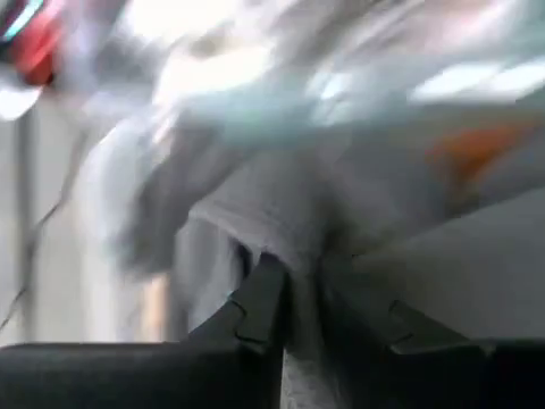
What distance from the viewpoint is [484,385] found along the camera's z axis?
37mm

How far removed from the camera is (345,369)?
7.8cm

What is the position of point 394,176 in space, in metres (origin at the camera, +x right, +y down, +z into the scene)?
(0.038, -0.009, 0.114)

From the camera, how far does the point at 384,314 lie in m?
0.07

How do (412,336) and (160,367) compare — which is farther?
(412,336)

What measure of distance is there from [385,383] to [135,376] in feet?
0.14

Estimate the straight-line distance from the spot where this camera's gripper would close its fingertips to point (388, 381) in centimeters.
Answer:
5.3

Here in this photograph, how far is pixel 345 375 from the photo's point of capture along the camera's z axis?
0.257 ft

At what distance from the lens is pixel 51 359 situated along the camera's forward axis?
3.5 cm

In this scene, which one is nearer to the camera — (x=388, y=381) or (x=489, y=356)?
(x=489, y=356)

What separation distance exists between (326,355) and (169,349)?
6.6cm

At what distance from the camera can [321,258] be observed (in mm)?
99

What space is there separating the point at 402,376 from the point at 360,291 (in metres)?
0.03

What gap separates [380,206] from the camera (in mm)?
113

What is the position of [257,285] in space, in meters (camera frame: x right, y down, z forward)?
(-0.003, 0.018, 0.081)

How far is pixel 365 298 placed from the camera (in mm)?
75

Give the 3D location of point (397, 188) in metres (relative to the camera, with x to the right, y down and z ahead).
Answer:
(0.038, -0.005, 0.114)

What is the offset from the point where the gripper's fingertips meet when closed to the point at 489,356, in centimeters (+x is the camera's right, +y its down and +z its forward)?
(1.3, -0.5, -7.4)

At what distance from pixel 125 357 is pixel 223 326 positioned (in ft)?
0.10

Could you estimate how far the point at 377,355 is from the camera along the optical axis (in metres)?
0.06

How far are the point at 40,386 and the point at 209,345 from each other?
17 mm
